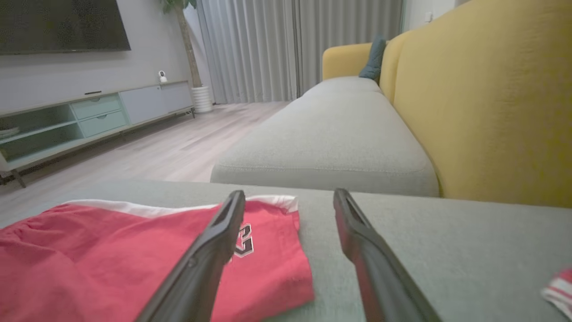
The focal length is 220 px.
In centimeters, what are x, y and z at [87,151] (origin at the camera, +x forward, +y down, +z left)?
(207.5, -26.9, 192.5)

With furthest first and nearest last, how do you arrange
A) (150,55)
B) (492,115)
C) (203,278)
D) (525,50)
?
(150,55) > (492,115) > (525,50) > (203,278)

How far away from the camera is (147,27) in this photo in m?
2.61

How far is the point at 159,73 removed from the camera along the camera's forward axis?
9.186 ft

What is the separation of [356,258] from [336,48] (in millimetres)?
2828

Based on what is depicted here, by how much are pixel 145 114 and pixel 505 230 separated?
2839 mm

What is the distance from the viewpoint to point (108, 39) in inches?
83.25

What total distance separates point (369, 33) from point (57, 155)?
3.77 metres

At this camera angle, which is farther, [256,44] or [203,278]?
[256,44]

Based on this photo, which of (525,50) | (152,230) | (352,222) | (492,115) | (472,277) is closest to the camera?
(352,222)

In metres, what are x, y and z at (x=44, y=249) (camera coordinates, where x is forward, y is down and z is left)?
(0.187, 0.063, 0.218)

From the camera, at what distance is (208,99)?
3.33 m

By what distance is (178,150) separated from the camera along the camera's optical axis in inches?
72.45

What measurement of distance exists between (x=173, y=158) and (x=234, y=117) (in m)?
1.32

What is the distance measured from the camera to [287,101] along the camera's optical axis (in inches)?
144.10

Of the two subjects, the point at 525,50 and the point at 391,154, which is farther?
the point at 391,154

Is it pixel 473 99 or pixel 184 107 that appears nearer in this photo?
pixel 473 99

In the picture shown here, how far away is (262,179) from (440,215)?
36.6 cm

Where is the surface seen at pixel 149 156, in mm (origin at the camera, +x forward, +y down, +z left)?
(1761, -184, 1108)

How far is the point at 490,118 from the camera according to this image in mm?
340

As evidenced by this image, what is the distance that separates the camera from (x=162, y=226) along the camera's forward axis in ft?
0.80

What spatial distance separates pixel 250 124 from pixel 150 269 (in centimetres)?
233.7

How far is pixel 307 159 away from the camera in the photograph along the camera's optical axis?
0.52 meters
